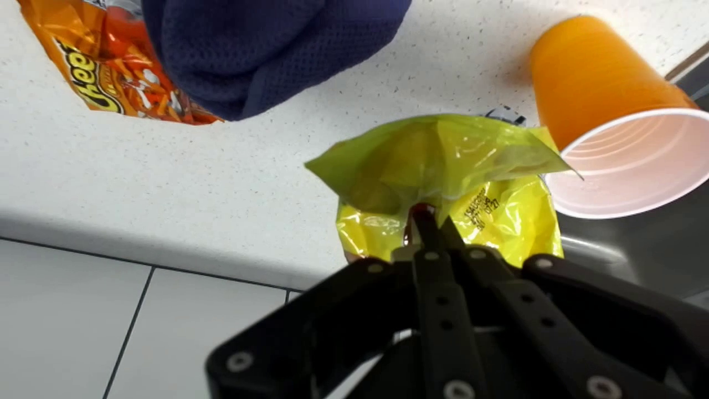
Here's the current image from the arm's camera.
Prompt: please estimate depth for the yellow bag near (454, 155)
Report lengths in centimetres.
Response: 15.0 centimetres

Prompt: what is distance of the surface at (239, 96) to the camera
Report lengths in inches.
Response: 9.5 inches

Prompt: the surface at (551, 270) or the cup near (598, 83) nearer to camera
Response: the surface at (551, 270)

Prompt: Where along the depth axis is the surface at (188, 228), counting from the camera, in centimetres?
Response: 52.9 centimetres

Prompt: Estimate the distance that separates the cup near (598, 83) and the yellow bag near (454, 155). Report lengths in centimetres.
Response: 16.0 centimetres

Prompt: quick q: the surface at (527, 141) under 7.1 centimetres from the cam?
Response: nope

